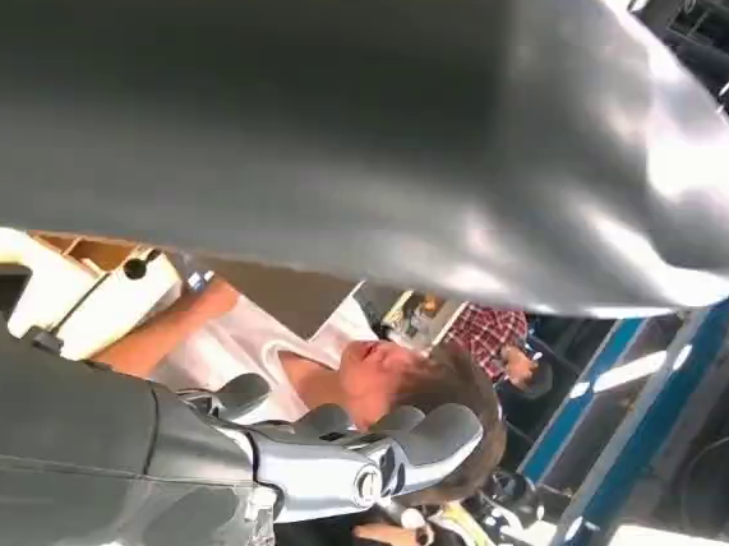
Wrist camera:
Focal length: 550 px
The picture puts the point at (157,268) at a depth of 2 ft.
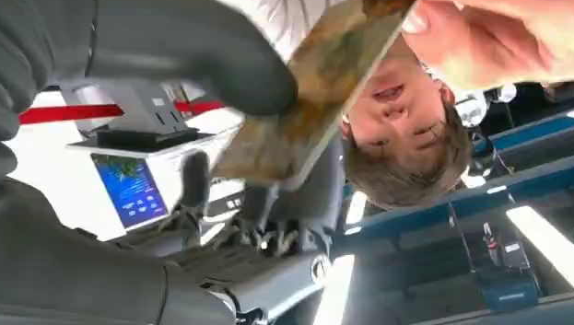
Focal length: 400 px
The picture puts the point at (525,296) at a depth of 6 ft.
